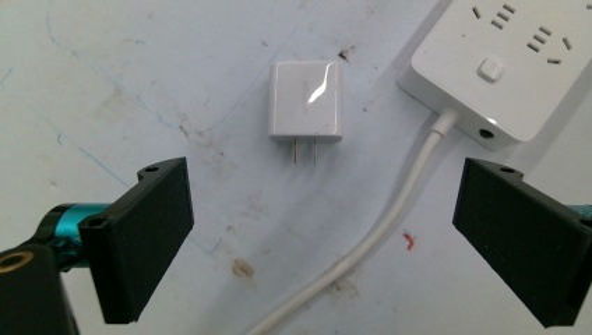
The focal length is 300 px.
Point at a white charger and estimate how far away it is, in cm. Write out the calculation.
Pixel: (306, 102)
Edge pixels: (270, 111), (341, 111)
Size in the image = 341 − 270 = 71 px
Actual size ≈ 4.4 cm
Distance = focal length × actual size ÷ size in the image = 300 × 4.4 ÷ 71 = 18.6 cm
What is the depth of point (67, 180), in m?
0.218
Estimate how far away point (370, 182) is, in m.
0.206
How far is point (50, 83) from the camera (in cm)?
23.0
